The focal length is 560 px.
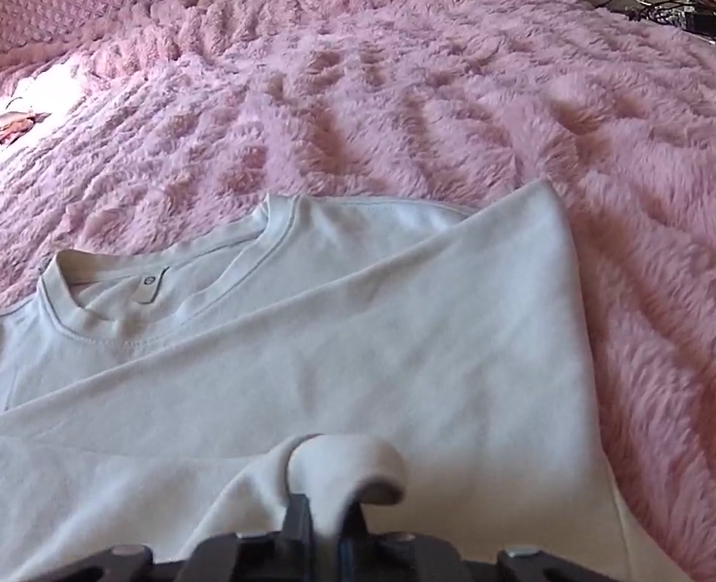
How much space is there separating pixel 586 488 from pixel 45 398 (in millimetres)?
266

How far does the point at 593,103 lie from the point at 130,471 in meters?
0.42

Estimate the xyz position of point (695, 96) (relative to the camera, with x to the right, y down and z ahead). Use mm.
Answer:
(306, -187, 430)

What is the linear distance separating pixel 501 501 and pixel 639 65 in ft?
1.82

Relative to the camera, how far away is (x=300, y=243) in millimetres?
334

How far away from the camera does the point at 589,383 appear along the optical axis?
7.66 inches

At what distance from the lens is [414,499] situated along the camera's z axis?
182 mm

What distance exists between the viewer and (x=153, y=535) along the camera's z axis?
0.19 metres

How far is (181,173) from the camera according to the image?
515 mm

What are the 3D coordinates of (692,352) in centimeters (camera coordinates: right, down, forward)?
(14.0, 2.1, 20.6)

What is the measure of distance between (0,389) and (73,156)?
571mm

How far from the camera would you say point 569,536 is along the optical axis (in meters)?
0.15

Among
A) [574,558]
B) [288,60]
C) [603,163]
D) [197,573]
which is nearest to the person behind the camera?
[197,573]

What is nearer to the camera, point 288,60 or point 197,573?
point 197,573

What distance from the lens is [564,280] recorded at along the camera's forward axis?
0.24 metres

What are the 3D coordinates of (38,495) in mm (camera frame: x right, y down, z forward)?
(-146, 89, 217)

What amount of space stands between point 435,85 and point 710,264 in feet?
1.35

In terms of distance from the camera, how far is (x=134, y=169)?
591 mm

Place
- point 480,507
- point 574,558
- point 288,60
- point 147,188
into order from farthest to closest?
point 288,60
point 147,188
point 480,507
point 574,558

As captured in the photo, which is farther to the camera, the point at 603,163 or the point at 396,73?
the point at 396,73

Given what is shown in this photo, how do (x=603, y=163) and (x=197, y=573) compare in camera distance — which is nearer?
(x=197, y=573)

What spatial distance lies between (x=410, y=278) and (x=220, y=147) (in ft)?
1.19

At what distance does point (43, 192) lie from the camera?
64.4cm
